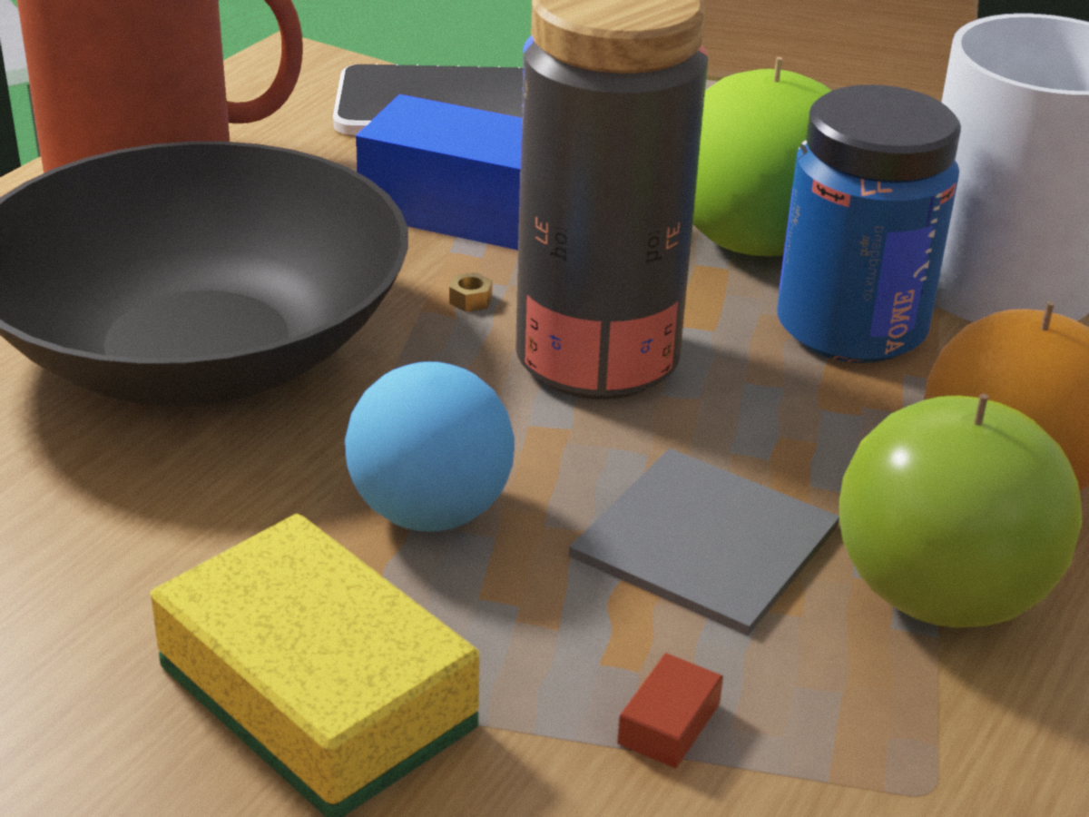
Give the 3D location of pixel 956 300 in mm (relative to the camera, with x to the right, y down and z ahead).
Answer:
(170, -45, 698)

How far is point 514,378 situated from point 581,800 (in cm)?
21.2

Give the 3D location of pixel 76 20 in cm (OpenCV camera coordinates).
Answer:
(-19.2, -15.9, 69.6)

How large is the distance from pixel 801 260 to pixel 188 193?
25.5 cm

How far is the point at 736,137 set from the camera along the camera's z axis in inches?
27.17

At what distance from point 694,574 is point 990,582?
0.097m

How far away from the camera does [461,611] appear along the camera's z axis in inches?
21.45

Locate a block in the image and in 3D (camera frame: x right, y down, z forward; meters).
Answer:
(670, 710), at (0.037, 0.088, 0.494)

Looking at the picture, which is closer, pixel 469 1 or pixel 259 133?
pixel 259 133

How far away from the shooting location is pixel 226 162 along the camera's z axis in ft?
2.313

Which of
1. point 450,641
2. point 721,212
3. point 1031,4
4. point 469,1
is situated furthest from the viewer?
point 469,1

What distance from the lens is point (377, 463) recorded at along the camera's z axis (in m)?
0.545

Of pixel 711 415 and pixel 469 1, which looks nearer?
pixel 711 415

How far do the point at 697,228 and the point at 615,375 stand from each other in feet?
0.396

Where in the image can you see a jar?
[608, 191]

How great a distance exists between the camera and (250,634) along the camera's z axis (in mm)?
487

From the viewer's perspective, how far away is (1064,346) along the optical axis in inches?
22.36

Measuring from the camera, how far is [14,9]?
83.56 inches

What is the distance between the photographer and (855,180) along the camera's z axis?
0.626 meters
